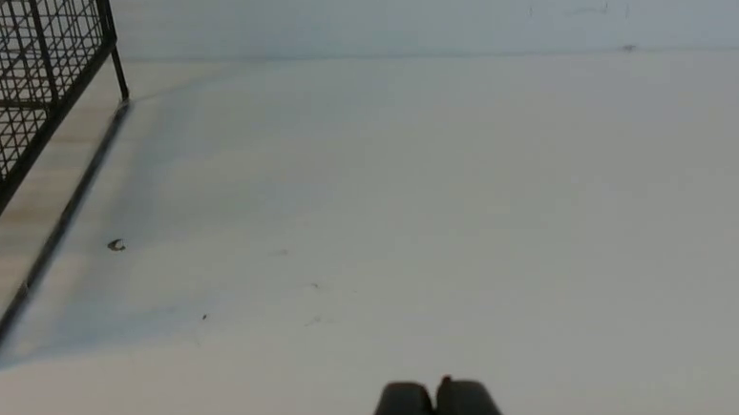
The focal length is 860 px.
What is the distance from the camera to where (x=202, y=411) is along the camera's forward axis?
0.359 metres

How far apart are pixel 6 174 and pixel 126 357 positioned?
0.127m

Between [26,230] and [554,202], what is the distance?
0.940 ft

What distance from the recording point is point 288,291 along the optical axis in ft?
1.385

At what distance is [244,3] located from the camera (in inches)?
24.77

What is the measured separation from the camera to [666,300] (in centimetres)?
40.4

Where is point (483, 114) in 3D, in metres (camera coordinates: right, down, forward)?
(0.075, -0.062, 0.570)

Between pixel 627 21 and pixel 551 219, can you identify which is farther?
pixel 627 21

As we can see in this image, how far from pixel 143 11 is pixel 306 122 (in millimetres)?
162

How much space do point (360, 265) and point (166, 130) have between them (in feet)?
0.641

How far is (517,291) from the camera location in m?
0.414

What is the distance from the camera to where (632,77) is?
1.985ft

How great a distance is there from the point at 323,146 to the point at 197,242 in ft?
0.382

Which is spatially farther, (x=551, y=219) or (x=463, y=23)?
(x=463, y=23)

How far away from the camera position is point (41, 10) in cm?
55.6

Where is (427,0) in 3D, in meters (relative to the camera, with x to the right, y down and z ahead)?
(0.042, -0.149, 0.623)

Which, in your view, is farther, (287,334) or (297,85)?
(297,85)

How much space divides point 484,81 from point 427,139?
0.302 ft

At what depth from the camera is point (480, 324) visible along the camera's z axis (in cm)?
39.5

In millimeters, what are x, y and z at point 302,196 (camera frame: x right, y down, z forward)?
(-38, -7, 495)

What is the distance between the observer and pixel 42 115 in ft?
1.679
